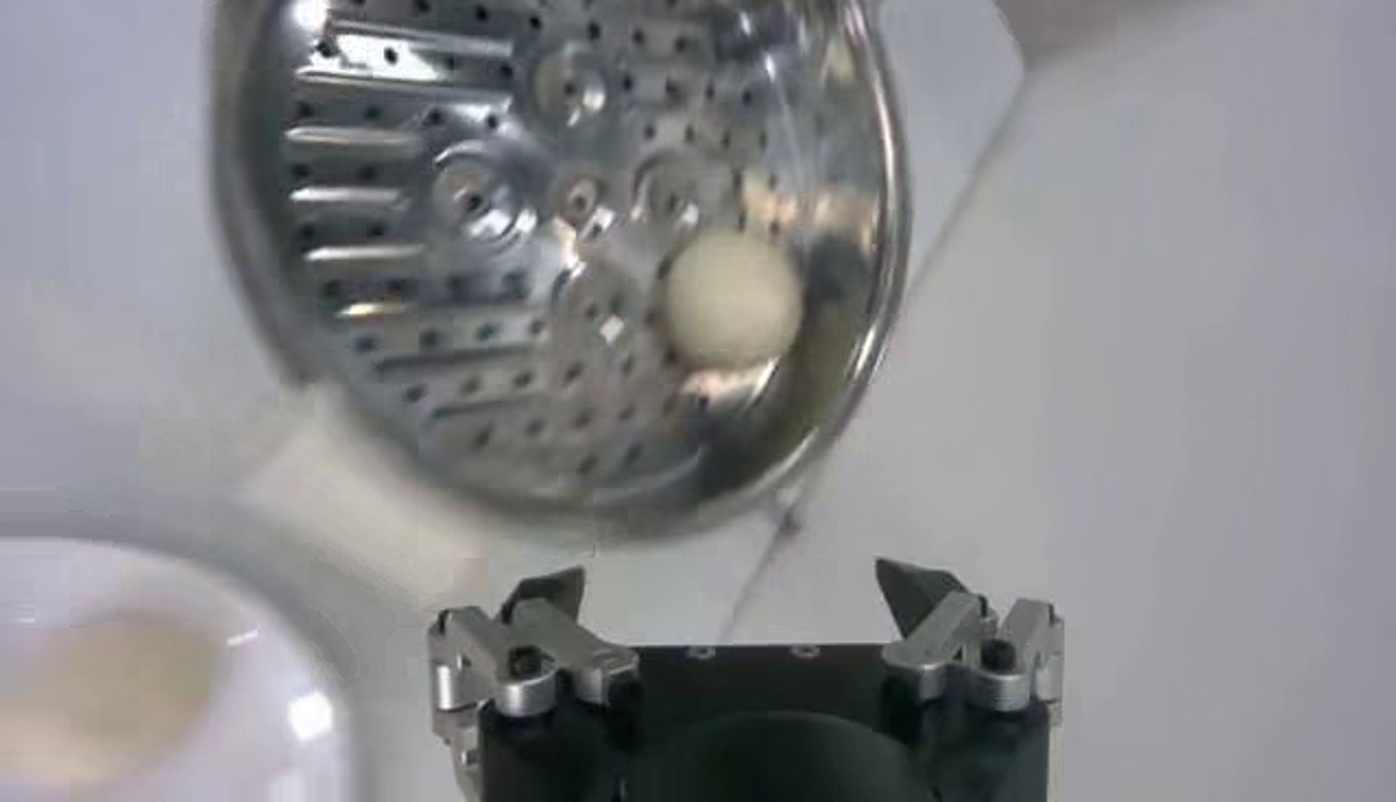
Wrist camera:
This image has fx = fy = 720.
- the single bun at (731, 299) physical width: 3 inches
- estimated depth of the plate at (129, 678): 14 inches
